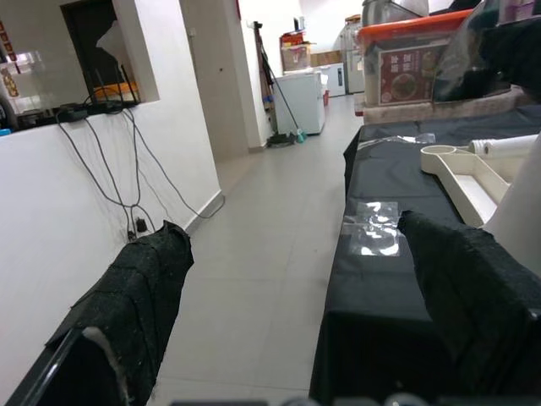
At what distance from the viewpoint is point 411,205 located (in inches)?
18.63

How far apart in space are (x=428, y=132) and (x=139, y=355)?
877 mm

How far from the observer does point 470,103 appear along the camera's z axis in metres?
1.179

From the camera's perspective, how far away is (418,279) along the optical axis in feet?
0.318

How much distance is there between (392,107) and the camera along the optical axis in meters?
1.258

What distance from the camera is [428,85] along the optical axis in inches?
48.19

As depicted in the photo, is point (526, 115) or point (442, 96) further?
point (442, 96)

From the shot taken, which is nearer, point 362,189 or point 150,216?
point 362,189

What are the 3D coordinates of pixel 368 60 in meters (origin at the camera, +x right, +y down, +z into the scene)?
(0.355, -0.531, 1.266)

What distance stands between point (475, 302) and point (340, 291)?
26.5 centimetres

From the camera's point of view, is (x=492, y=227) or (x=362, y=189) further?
(x=362, y=189)

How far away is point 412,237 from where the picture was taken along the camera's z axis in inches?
3.89

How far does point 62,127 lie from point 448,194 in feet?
4.137

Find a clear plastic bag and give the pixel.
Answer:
[376, 229]

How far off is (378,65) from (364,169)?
78.2 cm

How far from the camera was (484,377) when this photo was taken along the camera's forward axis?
0.067 metres

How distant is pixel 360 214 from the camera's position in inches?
18.57

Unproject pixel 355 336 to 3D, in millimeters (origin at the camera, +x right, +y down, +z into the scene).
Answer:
(67, 108, 275)
